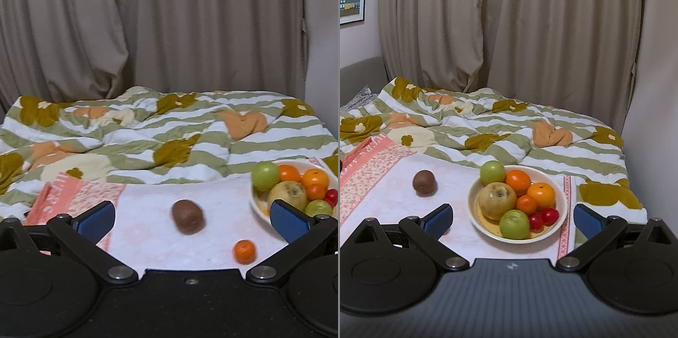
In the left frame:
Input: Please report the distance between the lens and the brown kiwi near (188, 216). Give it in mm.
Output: 389
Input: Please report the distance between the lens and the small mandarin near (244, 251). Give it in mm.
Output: 332
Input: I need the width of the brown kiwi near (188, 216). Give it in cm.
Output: 5.3
